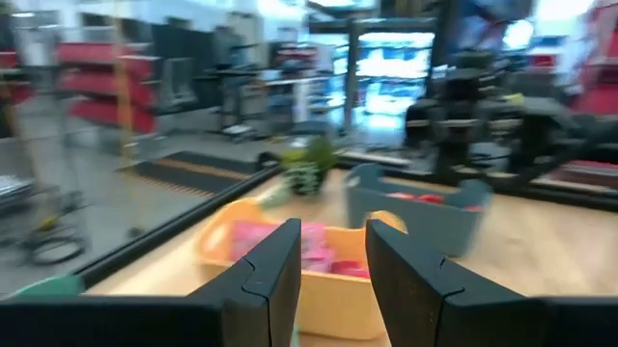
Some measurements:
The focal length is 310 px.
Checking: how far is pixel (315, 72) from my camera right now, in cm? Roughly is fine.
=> 427
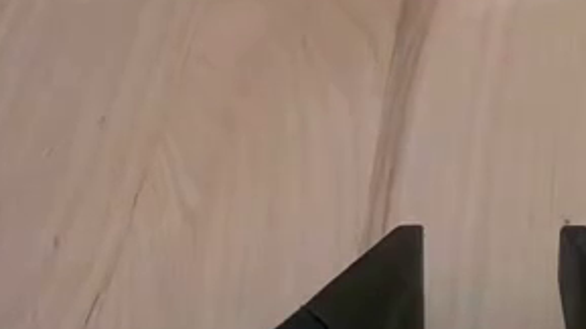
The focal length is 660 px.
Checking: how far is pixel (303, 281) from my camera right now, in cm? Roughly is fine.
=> 13
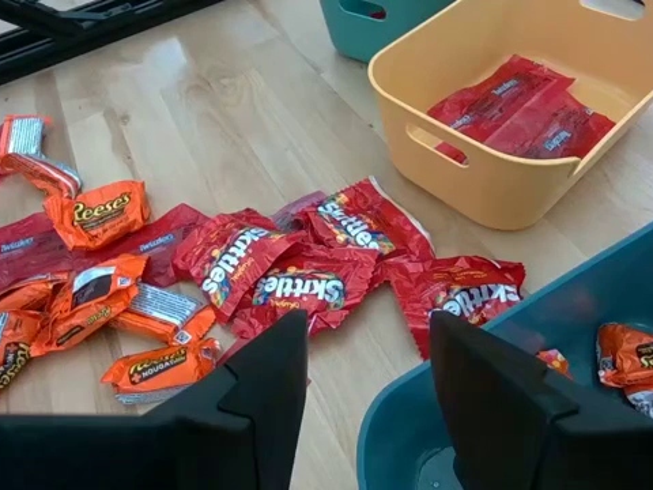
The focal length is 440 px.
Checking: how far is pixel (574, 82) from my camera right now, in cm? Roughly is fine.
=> 36
